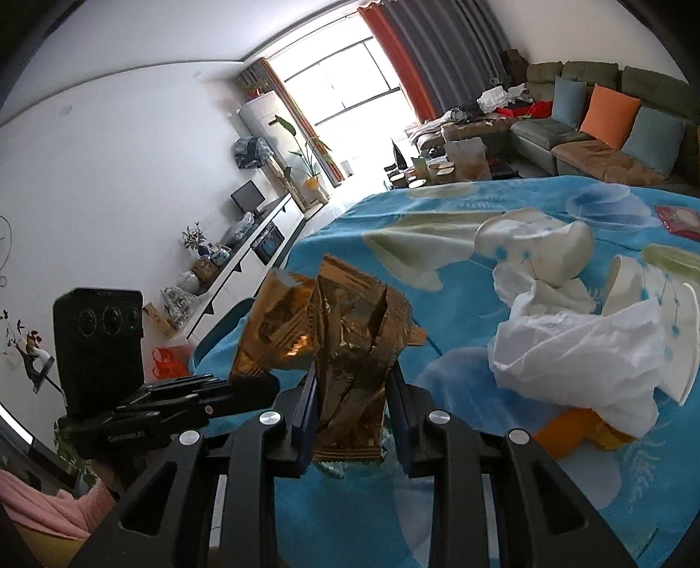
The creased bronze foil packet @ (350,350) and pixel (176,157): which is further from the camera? pixel (176,157)
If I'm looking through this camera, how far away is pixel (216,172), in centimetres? 220.3 centimetres
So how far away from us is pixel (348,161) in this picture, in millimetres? 3522 millimetres
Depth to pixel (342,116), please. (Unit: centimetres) 311.0 centimetres
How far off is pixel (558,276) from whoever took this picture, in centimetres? 14.0 centimetres
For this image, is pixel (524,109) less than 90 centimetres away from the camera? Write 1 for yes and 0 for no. 0
